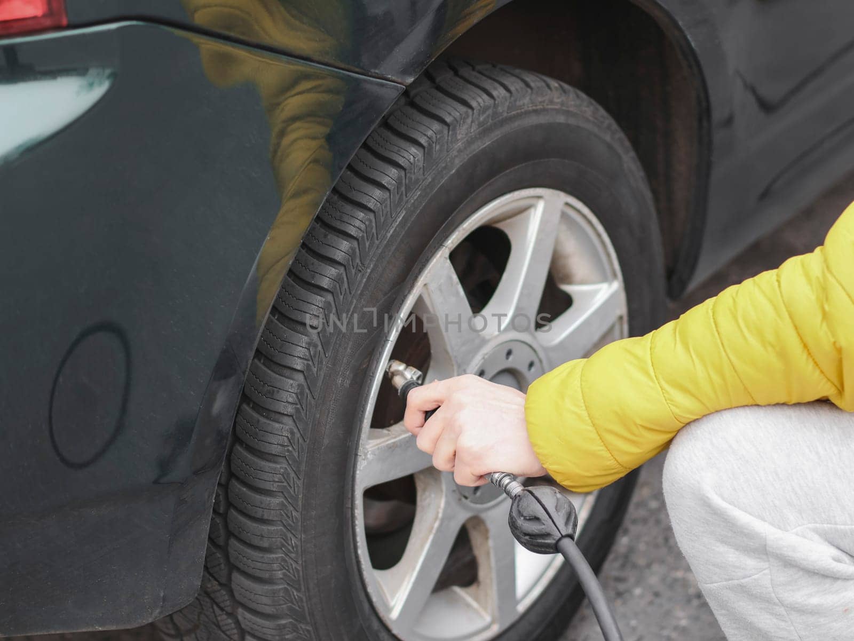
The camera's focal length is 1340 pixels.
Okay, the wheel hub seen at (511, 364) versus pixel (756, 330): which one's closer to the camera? Pixel (756, 330)
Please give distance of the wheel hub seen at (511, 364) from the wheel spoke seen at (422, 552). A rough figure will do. 0.20 meters
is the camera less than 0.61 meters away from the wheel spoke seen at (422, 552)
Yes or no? No
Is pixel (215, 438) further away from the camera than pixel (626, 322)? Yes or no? No
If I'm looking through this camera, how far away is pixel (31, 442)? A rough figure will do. 0.96 meters
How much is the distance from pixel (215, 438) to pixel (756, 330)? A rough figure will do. 0.42 meters
